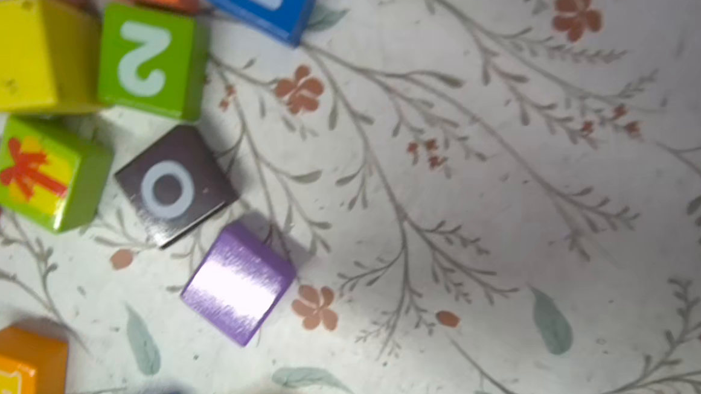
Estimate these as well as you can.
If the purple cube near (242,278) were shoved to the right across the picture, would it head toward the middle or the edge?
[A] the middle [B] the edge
A
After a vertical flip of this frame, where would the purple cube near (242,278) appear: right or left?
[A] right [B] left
B
